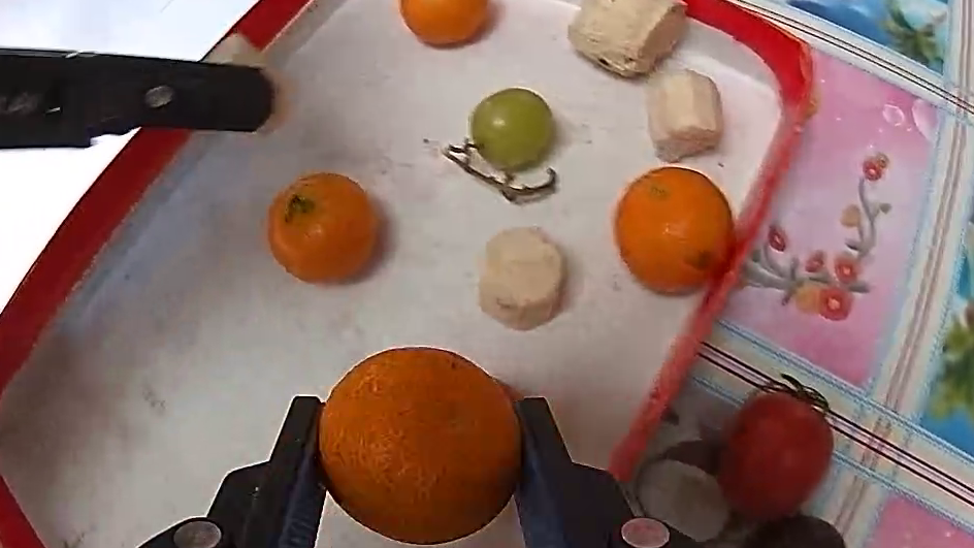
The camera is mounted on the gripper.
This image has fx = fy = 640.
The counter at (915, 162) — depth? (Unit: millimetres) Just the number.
182
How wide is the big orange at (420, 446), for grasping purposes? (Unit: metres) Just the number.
0.034
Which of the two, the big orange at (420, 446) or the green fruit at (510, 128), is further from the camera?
green fruit
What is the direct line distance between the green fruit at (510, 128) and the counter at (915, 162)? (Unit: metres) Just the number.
0.158
